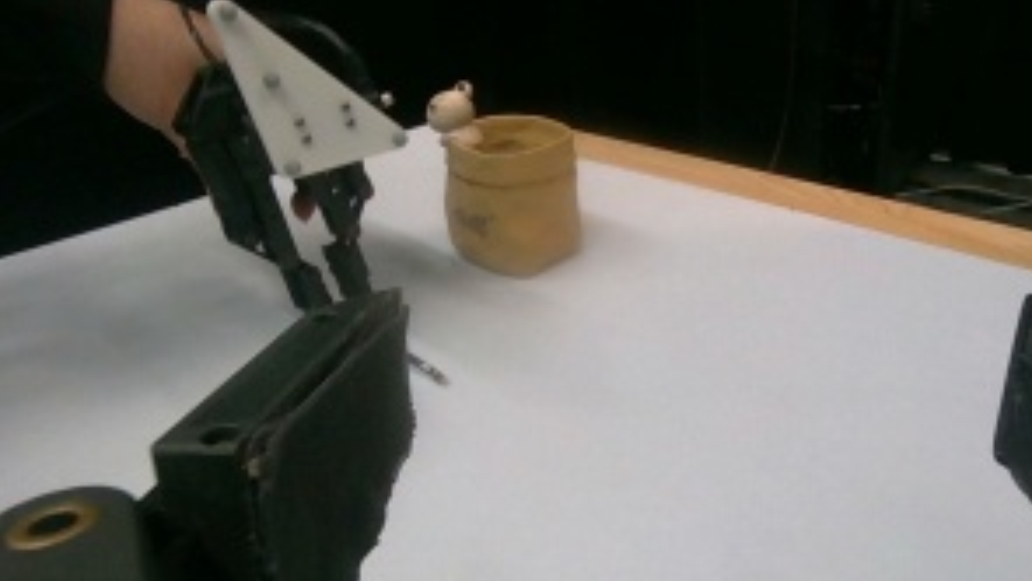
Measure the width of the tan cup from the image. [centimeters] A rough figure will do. 8
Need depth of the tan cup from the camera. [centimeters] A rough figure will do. 42
